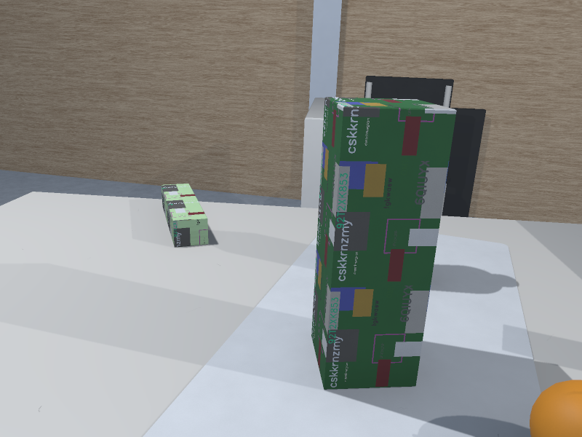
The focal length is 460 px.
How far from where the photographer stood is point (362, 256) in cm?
33.0

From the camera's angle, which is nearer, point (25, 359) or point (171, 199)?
point (25, 359)

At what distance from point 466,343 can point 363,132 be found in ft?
0.810

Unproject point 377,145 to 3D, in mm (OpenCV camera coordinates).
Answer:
(57, -48, 304)

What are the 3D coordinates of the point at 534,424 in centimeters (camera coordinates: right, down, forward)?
(15.4, 13.1, 29.4)

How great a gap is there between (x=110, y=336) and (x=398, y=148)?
1.006 feet

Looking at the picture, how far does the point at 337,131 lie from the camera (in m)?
0.314

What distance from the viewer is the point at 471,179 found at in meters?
2.764

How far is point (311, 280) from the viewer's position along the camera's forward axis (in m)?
0.546

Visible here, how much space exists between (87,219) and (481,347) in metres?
0.581

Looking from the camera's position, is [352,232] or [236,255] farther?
[236,255]

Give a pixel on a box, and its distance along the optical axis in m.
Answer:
(377, 237), 0.326 m

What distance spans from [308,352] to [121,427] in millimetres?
162

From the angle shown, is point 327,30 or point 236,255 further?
point 327,30

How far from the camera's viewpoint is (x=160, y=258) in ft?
1.944

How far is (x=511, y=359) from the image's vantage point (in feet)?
1.352

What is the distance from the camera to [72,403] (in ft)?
1.128

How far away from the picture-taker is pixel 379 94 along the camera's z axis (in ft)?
7.615
